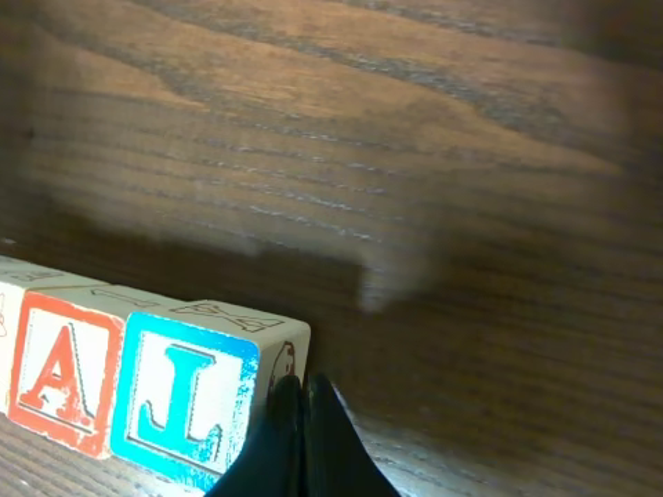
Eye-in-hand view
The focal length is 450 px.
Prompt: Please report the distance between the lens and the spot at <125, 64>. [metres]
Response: 0.13

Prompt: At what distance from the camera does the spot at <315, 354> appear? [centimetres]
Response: 11

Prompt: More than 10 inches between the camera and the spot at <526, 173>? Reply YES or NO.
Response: NO.

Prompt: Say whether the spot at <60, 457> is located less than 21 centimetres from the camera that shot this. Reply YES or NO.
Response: YES.

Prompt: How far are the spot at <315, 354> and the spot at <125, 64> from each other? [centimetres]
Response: 10

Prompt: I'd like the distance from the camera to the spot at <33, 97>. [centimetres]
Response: 14

